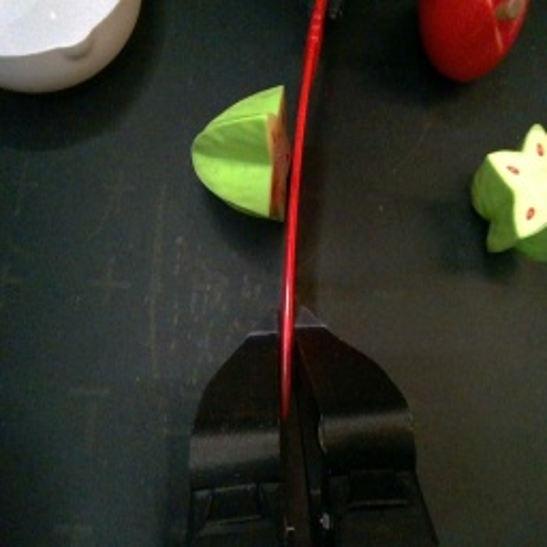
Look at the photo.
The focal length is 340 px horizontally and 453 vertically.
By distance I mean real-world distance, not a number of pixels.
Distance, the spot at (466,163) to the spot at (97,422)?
Approximately 0.213 metres
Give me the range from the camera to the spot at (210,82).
Approximately 0.190 metres
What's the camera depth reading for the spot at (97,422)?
Approximately 0.150 metres
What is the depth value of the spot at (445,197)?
Approximately 0.179 metres
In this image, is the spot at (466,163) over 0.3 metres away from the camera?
No
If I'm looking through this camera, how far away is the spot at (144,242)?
Approximately 0.169 metres
